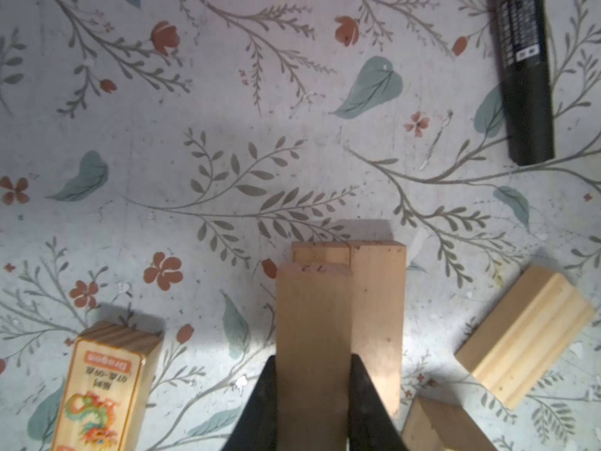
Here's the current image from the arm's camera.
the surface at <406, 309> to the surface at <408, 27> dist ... 122 mm
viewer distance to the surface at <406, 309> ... 124 mm
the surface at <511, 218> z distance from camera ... 121 mm
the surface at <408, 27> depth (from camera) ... 111 mm
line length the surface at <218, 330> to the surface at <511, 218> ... 152 mm
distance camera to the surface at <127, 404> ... 110 mm
